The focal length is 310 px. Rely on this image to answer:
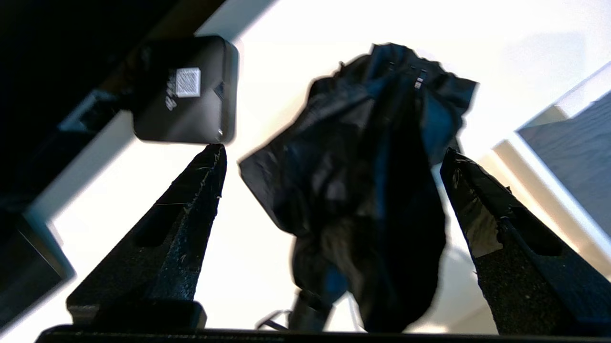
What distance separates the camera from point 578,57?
25.0 centimetres

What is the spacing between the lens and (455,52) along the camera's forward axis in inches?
10.71

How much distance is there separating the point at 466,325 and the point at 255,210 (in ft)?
1.016

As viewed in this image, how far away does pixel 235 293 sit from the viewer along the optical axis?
1.084 feet

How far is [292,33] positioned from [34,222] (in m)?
0.384

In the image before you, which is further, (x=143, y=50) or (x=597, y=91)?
(x=143, y=50)

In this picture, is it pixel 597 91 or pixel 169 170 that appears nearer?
pixel 597 91

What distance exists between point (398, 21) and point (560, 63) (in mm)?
139

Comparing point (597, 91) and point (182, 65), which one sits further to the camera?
point (182, 65)

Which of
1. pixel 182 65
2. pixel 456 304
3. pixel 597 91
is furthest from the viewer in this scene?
pixel 456 304

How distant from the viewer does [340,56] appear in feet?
0.970

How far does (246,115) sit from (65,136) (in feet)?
0.807

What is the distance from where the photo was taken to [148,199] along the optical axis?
0.350 metres

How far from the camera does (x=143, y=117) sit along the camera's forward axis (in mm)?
320

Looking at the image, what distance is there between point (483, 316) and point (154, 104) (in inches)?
18.15

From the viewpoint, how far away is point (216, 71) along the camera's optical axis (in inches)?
11.74

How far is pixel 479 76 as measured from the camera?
0.879ft

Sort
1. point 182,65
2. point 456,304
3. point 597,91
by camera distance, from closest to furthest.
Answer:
1. point 597,91
2. point 182,65
3. point 456,304

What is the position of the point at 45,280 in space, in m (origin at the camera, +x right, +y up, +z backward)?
(-0.310, -0.128, -0.359)

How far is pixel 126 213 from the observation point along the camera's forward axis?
0.357 meters

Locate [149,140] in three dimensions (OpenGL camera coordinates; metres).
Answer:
(-0.168, 0.034, -0.325)

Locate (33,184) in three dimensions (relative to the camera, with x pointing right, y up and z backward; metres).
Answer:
(-0.350, -0.016, -0.389)

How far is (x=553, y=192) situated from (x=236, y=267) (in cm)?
32.6
